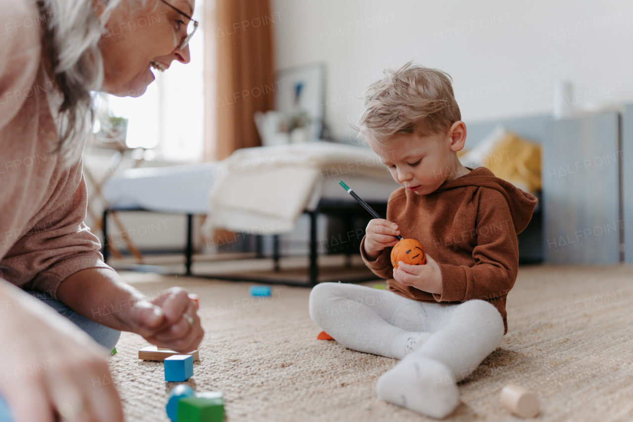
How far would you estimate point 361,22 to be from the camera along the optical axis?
399 cm

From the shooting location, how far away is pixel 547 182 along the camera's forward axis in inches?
112

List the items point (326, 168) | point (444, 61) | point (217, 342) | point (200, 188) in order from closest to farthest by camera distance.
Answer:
point (217, 342)
point (326, 168)
point (200, 188)
point (444, 61)

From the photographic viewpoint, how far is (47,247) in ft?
2.30

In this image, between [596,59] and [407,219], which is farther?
[596,59]

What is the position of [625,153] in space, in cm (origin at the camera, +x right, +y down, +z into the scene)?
(164, -31, 264)

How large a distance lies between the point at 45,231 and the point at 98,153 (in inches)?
124

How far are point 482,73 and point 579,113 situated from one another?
0.79 meters

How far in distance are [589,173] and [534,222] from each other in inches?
16.1

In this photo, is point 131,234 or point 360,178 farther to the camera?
point 131,234

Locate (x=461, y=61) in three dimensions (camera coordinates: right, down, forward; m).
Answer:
(1.01, -1.04, 3.46)

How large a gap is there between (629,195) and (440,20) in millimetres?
1753

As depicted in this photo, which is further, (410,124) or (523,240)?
(523,240)

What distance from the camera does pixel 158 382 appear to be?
72 centimetres

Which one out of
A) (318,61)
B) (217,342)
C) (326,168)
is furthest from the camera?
(318,61)

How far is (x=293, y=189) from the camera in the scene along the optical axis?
1.80 metres

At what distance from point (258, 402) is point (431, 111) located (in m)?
0.52

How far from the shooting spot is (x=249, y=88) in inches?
171

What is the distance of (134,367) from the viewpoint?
2.66 ft

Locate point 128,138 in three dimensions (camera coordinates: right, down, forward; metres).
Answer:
(-1.14, -0.44, 3.01)

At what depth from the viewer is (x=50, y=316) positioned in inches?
15.9

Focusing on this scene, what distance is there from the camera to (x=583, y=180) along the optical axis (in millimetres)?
2730

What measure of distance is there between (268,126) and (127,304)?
3.64 m
